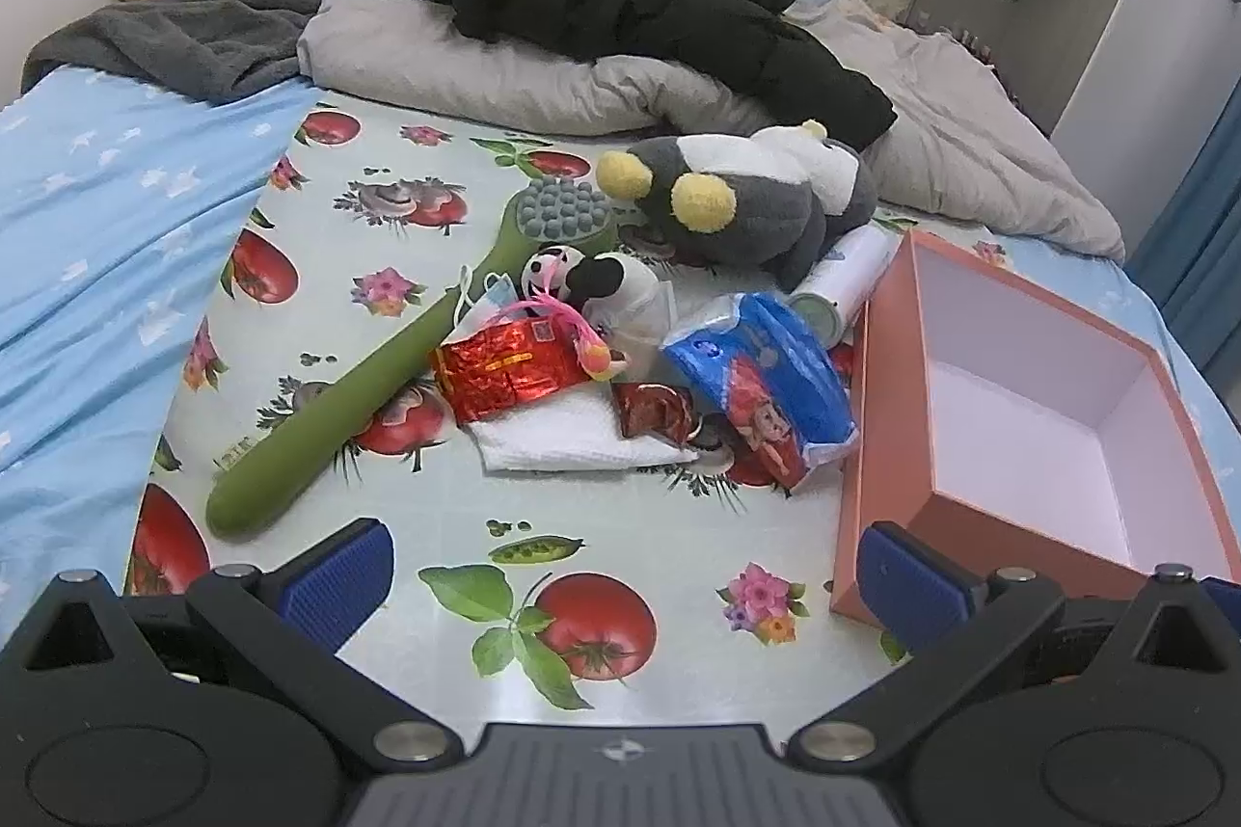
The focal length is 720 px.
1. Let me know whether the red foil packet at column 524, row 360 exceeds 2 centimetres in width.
Yes.
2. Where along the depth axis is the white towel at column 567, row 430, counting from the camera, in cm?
48 centimetres.
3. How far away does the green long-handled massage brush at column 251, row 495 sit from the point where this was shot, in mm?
356 millimetres.
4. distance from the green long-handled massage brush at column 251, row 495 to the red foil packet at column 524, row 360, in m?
0.20 metres.
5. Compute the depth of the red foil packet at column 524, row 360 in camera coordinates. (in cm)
48 centimetres.
